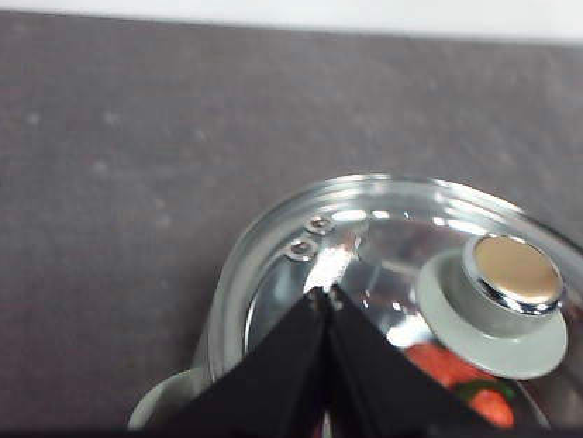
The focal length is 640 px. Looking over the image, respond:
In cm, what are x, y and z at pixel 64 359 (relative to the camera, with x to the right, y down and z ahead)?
(-14.2, 8.8, 41.8)

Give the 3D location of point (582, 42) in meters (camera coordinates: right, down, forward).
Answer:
(0.461, -0.279, 0.981)

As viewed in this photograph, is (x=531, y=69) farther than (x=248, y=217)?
Yes

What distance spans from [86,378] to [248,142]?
0.280m

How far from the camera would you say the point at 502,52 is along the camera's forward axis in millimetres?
890

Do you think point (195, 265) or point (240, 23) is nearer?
point (195, 265)

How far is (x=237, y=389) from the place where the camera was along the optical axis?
0.090m

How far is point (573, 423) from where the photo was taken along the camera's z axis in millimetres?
362

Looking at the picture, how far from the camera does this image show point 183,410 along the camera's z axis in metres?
0.085

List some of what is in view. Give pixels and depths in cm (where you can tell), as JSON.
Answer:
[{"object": "lid", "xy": [397, 262]}, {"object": "pumpkin", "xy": [466, 383]}, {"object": "knob", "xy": [503, 293], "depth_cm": 25.7}]

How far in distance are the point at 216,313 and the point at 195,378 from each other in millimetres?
29

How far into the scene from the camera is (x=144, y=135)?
595 millimetres

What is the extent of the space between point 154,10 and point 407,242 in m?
0.499

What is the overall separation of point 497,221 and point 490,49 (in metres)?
0.576

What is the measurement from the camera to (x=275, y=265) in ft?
1.085

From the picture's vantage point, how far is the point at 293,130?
646mm

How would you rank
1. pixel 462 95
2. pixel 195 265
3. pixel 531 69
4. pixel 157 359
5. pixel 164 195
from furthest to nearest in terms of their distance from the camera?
pixel 531 69 → pixel 462 95 → pixel 164 195 → pixel 195 265 → pixel 157 359

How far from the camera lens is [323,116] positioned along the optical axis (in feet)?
2.222
